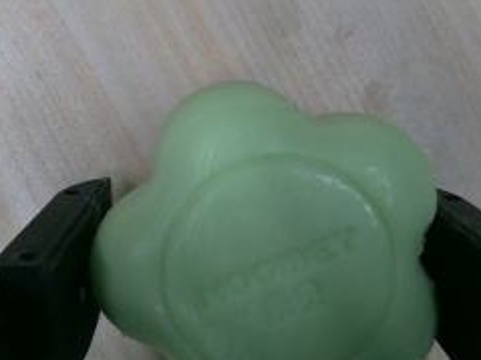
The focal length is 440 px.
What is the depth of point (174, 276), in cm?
6.4
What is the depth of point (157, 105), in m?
0.10
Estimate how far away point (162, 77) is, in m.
0.10
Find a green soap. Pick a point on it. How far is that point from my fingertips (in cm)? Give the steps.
Where the fingertips would meet: at (245, 200), depth ≈ 11.2 cm
Green soap: at (260, 276), depth ≈ 6.2 cm
Forward = object depth - fingertip depth = 6.2 - 11.2 = -5.0 cm
Right of the fingertips ≈ -0.2 cm
Down from the fingertips ≈ 0.8 cm
Straight-line distance = sqrt(forward^2 + right^2 + down^2) = sqrt((-5.0)^2 + (-0.2)^2 + 0.8^2) = 5.1 cm
